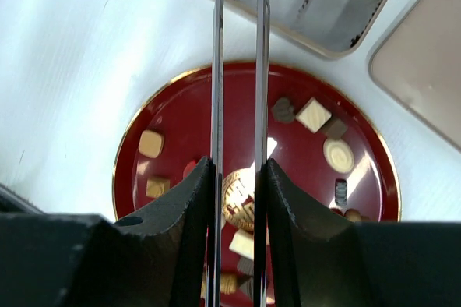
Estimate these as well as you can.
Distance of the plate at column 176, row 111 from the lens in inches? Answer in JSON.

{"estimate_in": 13.1}

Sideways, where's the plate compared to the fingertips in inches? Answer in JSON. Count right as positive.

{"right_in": -2.8}

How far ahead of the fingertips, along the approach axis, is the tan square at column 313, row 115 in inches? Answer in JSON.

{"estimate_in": 4.6}

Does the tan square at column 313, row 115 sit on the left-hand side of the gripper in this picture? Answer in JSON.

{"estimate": false}

